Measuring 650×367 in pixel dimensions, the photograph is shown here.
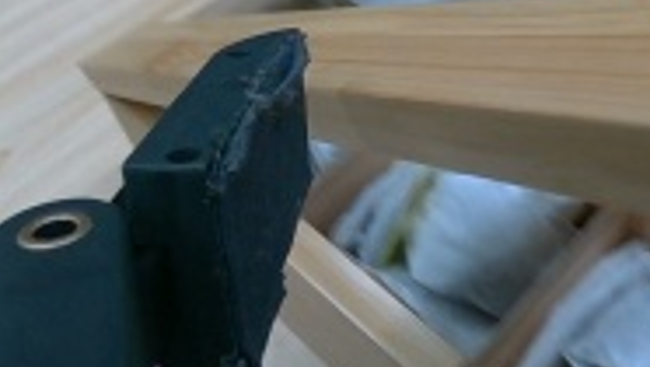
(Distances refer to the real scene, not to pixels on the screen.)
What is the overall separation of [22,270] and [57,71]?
0.318m

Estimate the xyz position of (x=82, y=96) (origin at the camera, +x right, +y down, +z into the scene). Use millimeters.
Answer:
(-107, -40, 359)

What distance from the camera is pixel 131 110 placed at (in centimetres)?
25.5

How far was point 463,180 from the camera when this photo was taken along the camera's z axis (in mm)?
211

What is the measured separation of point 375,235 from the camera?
213mm

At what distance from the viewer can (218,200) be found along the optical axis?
0.261 feet

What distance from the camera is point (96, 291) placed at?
0.070 metres

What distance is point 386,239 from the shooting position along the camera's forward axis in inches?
8.48

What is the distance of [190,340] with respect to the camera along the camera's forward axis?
8.7cm

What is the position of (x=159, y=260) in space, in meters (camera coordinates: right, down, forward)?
(-0.016, 0.008, 0.082)

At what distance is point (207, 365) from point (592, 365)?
0.137 metres

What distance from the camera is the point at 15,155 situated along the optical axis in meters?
0.345

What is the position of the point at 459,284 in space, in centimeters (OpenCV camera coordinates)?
(3.9, 2.9, 21.6)

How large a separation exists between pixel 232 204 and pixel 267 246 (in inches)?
0.50

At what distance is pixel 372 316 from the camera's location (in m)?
0.191

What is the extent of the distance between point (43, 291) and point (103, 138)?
282 mm
